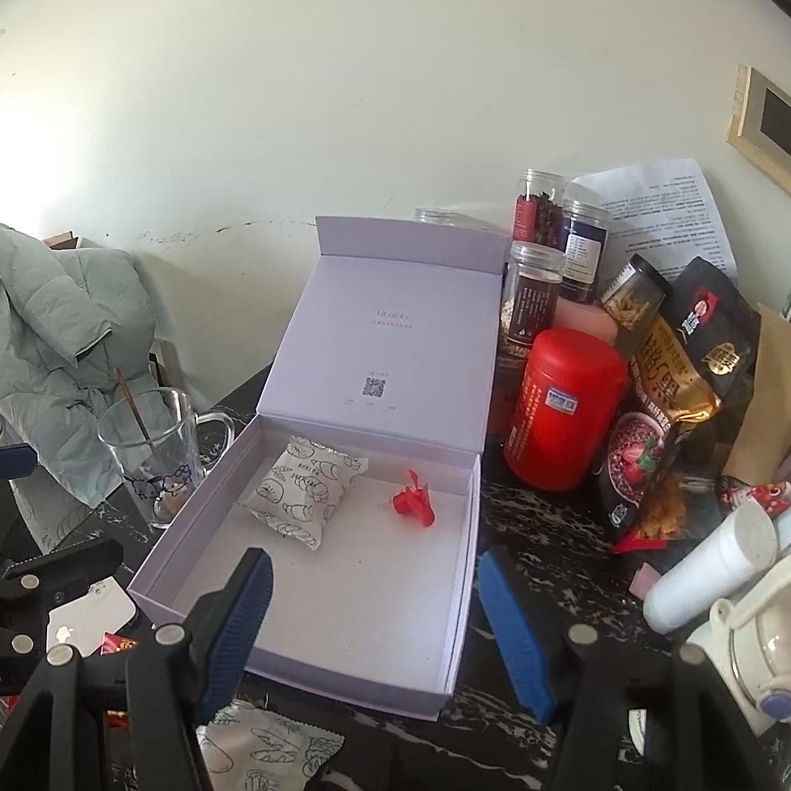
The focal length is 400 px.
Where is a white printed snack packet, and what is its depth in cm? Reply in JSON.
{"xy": [297, 497], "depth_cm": 32.6}
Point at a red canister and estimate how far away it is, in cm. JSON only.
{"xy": [576, 378], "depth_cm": 31.9}
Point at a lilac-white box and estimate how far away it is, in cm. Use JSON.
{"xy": [384, 367], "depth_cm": 38.9}
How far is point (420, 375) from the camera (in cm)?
38.2
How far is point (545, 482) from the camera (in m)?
0.393
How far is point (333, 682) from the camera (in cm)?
21.5
